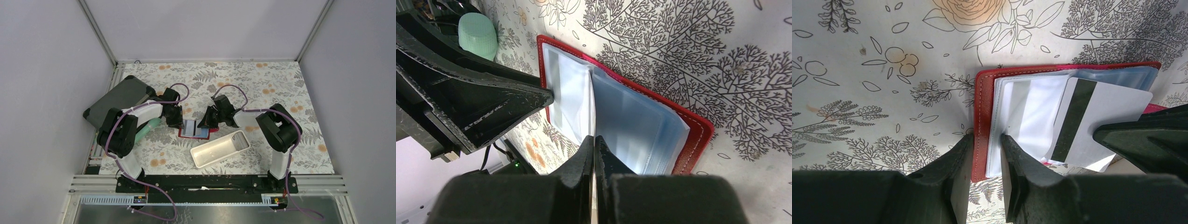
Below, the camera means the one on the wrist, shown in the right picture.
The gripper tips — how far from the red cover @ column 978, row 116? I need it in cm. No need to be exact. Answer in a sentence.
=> The distance from the fingertips to the red cover @ column 978, row 116 is 2 centimetres.
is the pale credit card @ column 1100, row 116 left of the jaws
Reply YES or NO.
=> NO.
